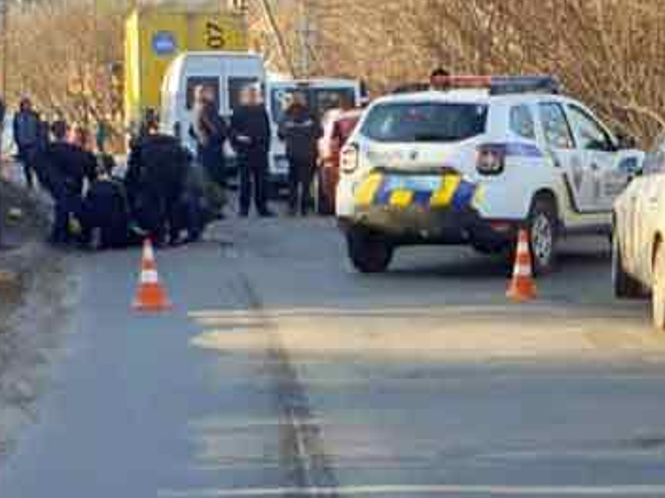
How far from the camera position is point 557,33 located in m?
27.3

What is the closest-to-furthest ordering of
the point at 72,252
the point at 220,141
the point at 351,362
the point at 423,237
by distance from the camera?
the point at 351,362 < the point at 423,237 < the point at 72,252 < the point at 220,141

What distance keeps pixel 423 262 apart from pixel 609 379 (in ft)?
26.3

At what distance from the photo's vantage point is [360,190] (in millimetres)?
17459

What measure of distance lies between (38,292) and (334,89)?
16247 millimetres

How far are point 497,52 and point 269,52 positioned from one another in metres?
38.8

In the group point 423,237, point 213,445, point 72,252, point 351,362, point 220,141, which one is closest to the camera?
point 213,445

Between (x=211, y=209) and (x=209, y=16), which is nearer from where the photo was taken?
(x=211, y=209)

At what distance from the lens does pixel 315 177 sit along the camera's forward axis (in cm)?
2694

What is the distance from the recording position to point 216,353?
41.8ft

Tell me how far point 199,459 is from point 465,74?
21884 millimetres

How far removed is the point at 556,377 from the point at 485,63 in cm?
1859

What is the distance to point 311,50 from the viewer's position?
4882 cm

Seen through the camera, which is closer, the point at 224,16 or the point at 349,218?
the point at 349,218

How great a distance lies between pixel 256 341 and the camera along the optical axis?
43.5 feet

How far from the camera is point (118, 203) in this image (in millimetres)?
20730

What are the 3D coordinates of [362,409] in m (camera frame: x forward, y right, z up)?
(10.42, 0.16, -0.87)

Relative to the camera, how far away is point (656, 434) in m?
9.55

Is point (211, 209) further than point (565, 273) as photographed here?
Yes

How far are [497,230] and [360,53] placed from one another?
1078 inches

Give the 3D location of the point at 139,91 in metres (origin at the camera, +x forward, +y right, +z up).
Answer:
(38.34, -3.91, 3.18)

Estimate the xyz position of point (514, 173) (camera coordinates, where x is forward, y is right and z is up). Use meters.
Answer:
(17.07, 1.63, 0.68)

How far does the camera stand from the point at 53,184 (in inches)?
827
